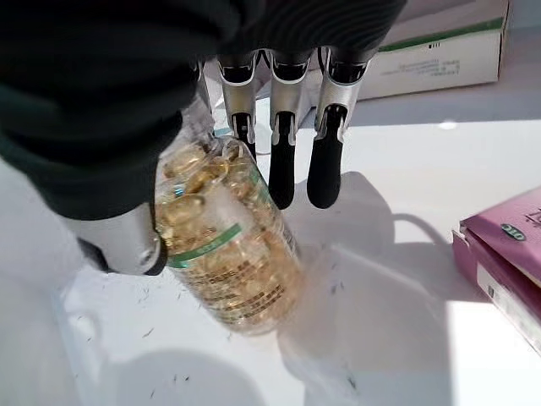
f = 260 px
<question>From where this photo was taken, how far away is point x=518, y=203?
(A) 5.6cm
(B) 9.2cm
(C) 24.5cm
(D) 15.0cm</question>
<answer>B</answer>
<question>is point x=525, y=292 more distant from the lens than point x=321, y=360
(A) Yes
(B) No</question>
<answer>B</answer>
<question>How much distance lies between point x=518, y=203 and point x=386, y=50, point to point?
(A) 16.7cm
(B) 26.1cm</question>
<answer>A</answer>
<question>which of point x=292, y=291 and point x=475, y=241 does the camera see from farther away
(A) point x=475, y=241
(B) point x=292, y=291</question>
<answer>B</answer>
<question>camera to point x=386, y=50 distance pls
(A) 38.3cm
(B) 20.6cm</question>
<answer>B</answer>
